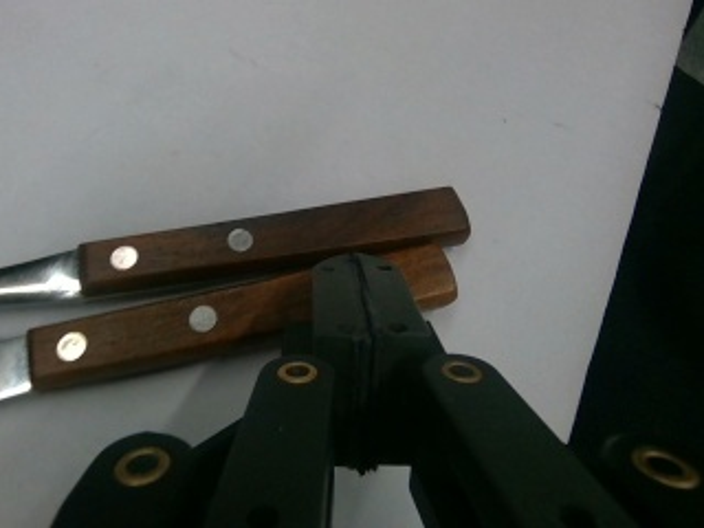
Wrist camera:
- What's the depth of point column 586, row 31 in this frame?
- 194 mm.
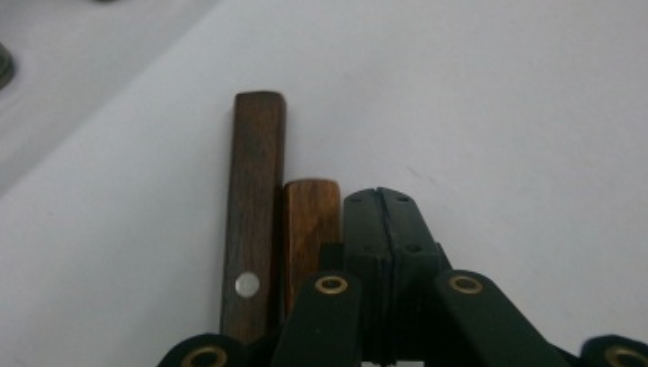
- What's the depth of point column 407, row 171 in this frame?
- 124 mm.
